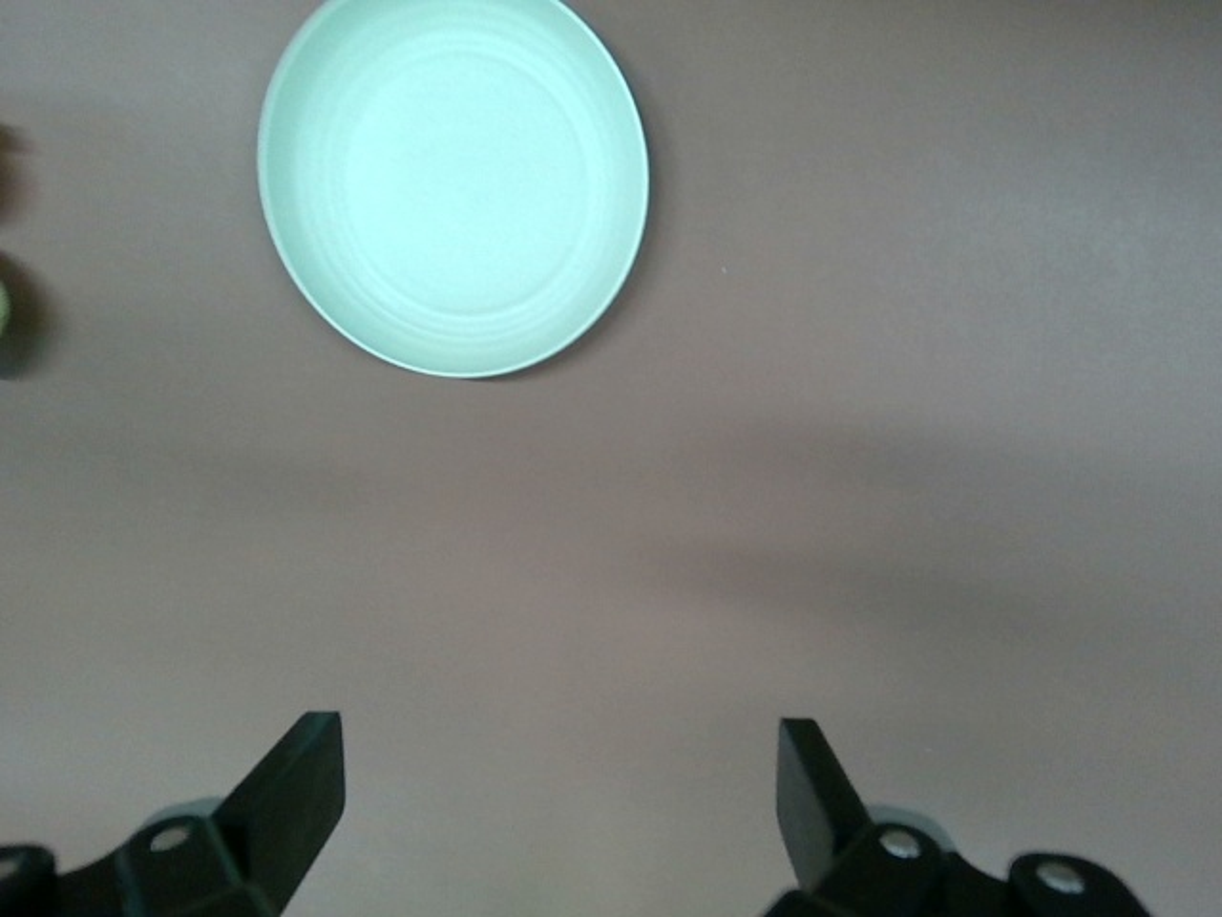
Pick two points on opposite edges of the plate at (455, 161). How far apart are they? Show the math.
Actual size ≈ 23.0 cm
Opposite edges: (260, 188), (648, 188)
Size in pixels = 648 − 260 = 388 px
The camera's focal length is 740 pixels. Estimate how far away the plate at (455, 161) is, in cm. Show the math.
Depth = focal length × actual size / size in pixels = 740 × 23.0 / 388 = 43.9 cm
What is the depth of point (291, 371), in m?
0.486
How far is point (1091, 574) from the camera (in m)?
0.498
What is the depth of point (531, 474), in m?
0.497
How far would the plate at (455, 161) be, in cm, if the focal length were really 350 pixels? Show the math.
Depth = focal length × actual size / size in pixels = 350 × 23.0 / 388 = 20.7 cm
